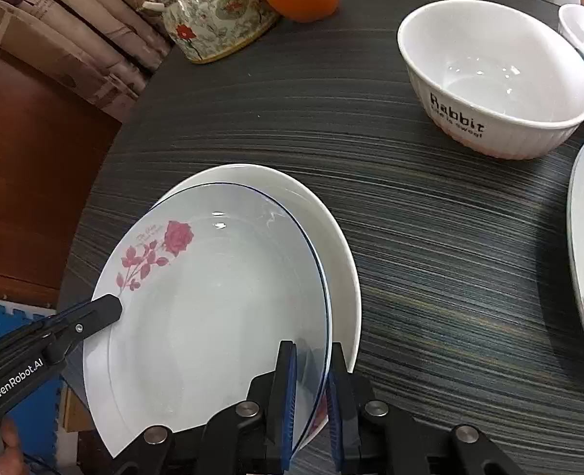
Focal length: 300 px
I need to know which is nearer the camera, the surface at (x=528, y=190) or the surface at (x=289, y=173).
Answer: The surface at (x=528, y=190)
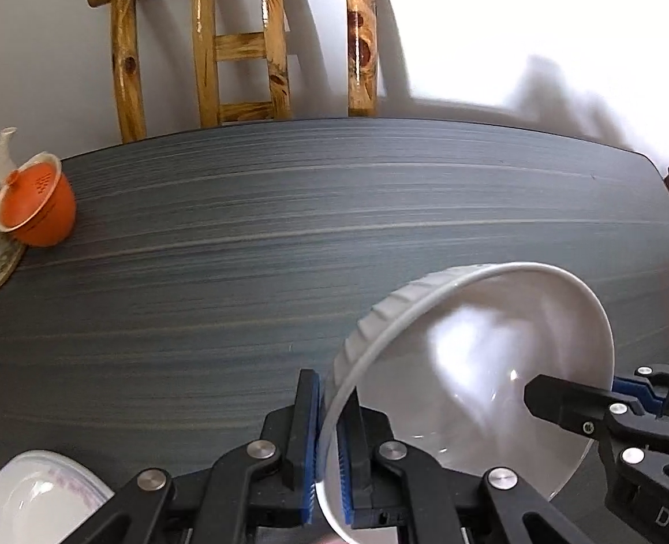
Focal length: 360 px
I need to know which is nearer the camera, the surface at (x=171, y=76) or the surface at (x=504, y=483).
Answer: The surface at (x=504, y=483)
